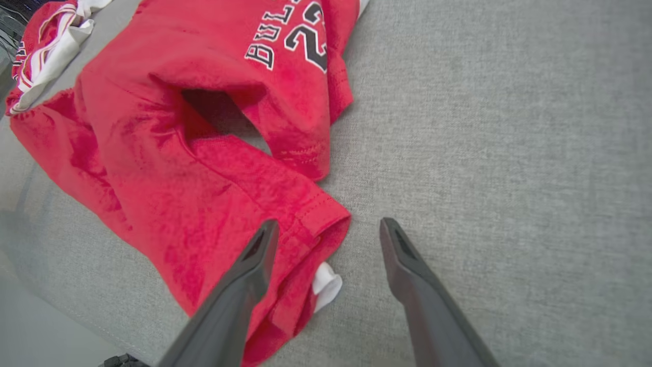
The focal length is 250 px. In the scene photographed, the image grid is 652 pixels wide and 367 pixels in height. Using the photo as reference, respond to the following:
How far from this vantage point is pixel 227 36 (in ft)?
0.472

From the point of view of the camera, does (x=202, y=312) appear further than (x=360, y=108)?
No

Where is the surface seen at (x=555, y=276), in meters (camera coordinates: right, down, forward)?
(0.087, 0.027, 0.092)

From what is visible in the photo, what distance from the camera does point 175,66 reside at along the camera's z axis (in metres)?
0.113

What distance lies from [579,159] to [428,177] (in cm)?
6.1

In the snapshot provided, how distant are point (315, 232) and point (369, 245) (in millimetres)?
26

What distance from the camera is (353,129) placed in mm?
138

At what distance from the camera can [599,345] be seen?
3.24 inches

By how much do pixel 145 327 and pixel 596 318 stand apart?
218 millimetres

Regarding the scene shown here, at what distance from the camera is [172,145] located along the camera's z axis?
126 mm

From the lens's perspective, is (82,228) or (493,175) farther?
(82,228)

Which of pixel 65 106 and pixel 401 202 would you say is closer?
pixel 401 202

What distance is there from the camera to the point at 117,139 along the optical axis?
0.122 metres

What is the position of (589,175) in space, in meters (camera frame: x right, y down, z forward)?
(0.108, -0.012, 0.098)

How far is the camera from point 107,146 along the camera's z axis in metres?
0.125

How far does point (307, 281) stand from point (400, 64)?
0.425 feet

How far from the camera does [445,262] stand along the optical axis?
104 mm

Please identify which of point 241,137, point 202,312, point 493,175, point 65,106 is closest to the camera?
point 202,312

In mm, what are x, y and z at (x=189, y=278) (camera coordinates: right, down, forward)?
(-69, 37, 125)

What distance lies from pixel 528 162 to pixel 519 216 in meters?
0.025

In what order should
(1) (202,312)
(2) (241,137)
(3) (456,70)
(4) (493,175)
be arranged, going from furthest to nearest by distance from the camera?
(2) (241,137), (3) (456,70), (4) (493,175), (1) (202,312)

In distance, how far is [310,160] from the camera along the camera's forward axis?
0.124 m

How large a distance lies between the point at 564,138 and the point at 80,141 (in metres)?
0.277
